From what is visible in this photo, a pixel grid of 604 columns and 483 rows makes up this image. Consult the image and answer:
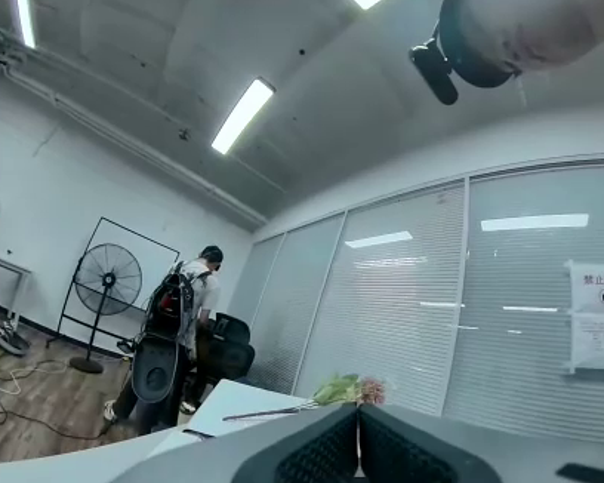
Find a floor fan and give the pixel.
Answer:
(110, 273)

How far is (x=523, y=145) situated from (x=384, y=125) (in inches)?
70.35

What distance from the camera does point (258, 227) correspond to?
4.435 metres

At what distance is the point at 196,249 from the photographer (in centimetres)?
381.9

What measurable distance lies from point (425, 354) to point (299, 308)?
4.398ft

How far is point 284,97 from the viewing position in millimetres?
2940

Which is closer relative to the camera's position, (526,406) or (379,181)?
(526,406)

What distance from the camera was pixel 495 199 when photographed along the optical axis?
1.065m

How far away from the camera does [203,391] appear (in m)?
1.534

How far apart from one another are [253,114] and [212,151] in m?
1.978

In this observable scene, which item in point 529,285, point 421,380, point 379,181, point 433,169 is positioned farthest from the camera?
point 379,181

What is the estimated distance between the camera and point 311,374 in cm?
158.6

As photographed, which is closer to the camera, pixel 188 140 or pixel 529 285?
pixel 529 285

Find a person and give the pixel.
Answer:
(187, 311)

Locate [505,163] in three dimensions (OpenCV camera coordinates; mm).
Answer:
(1286, -599, 1102)

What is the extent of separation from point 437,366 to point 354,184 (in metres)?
1.993

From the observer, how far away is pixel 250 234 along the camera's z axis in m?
4.483

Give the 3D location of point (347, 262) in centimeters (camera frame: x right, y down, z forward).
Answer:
(38.1, 17.9, 188.5)

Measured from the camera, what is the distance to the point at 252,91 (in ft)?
6.676
